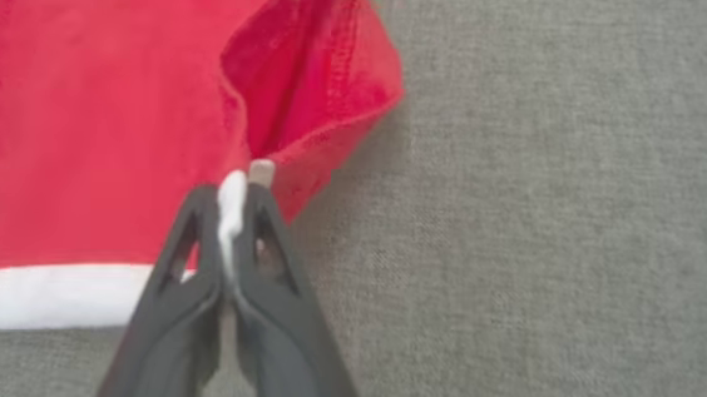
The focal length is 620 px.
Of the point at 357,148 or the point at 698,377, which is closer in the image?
the point at 698,377

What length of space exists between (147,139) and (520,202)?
92 millimetres

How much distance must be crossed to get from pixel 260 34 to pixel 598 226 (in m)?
0.089

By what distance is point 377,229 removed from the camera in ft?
0.509

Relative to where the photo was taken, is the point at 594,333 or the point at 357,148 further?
the point at 357,148

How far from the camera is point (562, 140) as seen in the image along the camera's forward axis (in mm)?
161

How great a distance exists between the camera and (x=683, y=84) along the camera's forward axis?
165 millimetres

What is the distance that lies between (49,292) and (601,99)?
146mm

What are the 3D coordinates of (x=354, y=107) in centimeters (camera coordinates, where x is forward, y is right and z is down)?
(15.4, 0.0, -2.3)

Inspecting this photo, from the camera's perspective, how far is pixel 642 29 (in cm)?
17.4

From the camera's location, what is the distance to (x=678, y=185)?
154 millimetres

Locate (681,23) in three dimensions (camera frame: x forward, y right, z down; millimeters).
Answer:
(174, 86, -47)

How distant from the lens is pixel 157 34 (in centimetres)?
15.9

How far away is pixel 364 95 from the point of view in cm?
15.5

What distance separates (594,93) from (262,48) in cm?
8.5

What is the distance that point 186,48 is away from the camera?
155 millimetres

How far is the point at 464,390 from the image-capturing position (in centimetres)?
13.9

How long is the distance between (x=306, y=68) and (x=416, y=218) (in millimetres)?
46

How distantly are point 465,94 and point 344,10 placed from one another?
4.0 centimetres

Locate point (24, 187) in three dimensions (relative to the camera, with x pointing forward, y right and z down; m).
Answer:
(0.156, -0.088, -0.002)

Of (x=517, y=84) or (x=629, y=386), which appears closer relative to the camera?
(x=629, y=386)
